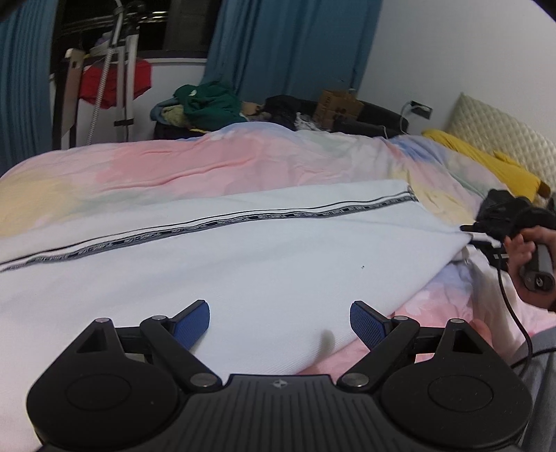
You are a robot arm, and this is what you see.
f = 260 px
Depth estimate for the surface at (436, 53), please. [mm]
1465 mm.
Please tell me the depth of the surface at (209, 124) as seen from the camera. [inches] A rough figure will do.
52 in.
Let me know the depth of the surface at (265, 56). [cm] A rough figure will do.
168 cm.
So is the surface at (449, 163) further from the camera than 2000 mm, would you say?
No.
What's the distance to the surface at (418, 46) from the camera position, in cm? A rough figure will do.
159 cm.
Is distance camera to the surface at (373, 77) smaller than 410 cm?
Yes.
